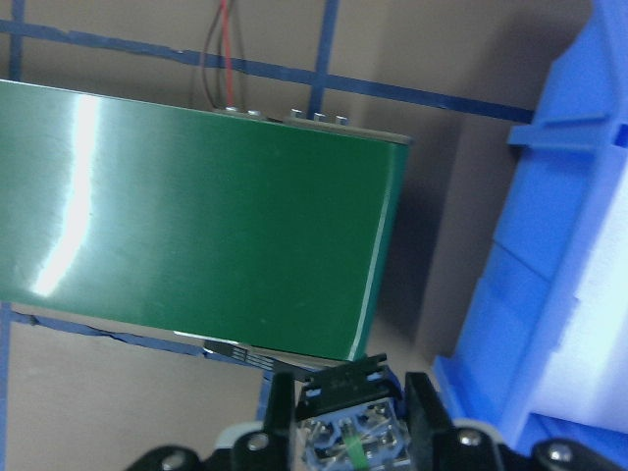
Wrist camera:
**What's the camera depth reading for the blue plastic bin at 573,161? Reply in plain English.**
Roughly 0.25 meters from the viewpoint.

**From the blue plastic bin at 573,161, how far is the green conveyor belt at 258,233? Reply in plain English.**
0.19 meters

